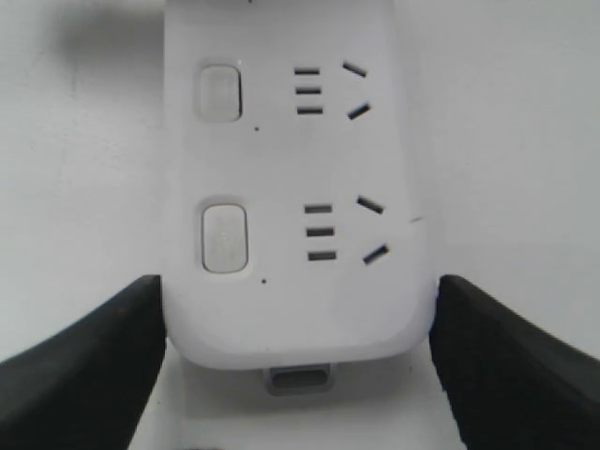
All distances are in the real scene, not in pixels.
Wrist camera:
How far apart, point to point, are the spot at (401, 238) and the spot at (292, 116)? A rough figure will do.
5 cm
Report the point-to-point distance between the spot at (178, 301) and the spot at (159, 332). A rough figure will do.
1 cm
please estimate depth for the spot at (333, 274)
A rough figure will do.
12 cm
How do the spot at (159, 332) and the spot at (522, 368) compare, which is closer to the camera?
The spot at (522, 368)
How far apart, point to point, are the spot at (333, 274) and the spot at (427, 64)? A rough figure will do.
10 cm
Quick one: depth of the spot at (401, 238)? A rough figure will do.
12 cm
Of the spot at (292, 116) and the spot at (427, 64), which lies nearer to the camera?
The spot at (292, 116)
